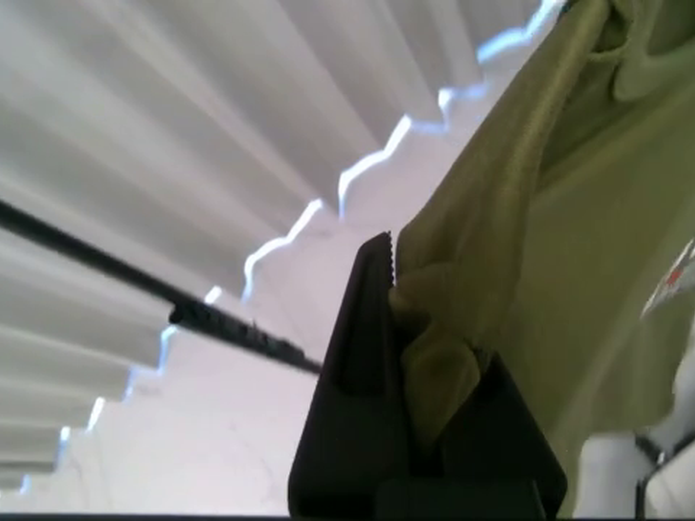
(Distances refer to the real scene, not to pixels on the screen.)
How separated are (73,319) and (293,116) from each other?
2.742 feet

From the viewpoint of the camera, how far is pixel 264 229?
1478 mm

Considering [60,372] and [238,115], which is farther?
[60,372]

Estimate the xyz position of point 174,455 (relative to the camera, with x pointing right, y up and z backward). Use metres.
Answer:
(-0.512, -0.578, -1.389)

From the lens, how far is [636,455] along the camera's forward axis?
89.5cm

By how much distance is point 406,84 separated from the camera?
130.5cm

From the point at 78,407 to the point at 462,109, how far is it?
154.9 centimetres

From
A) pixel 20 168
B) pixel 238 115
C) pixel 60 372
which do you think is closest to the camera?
pixel 20 168

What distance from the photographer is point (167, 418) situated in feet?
4.772

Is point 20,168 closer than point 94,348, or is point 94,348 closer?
point 20,168

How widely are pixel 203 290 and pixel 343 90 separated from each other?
2.428 feet

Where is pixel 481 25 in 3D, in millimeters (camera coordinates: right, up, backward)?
(383, 673, -1329)

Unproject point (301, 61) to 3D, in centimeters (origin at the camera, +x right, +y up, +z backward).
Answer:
(-11.1, 48.5, -114.1)

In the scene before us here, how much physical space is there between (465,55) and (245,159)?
679mm

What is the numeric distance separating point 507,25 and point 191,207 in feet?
3.476

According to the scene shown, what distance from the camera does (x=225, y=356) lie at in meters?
1.448

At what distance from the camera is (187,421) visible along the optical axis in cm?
141.5

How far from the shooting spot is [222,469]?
51.03 inches

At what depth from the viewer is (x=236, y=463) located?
1.283 meters

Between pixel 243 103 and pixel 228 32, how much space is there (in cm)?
16.8

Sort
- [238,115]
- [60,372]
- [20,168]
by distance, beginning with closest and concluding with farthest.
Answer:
1. [20,168]
2. [238,115]
3. [60,372]

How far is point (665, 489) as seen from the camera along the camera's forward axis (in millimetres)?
664
